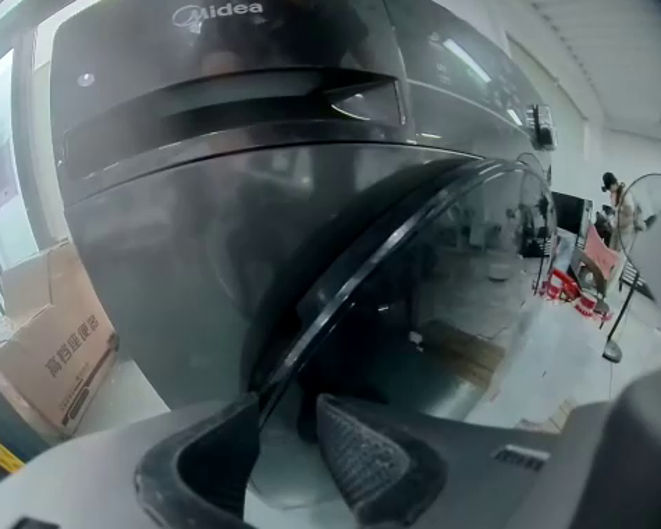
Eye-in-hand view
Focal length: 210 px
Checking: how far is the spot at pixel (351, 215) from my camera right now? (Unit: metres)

0.124 m.

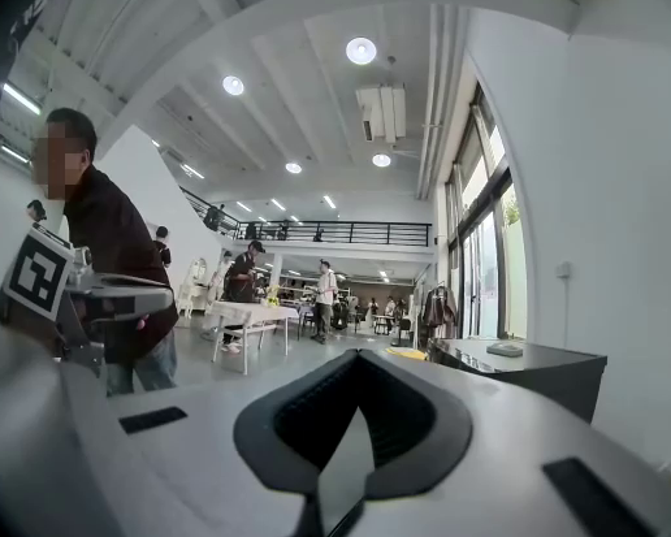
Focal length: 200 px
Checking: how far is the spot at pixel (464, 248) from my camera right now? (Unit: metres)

3.472 m.

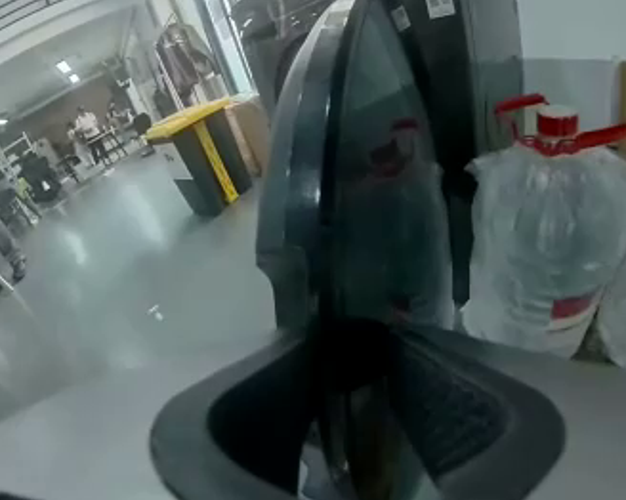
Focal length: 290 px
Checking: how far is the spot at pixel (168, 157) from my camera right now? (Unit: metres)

1.400 m.

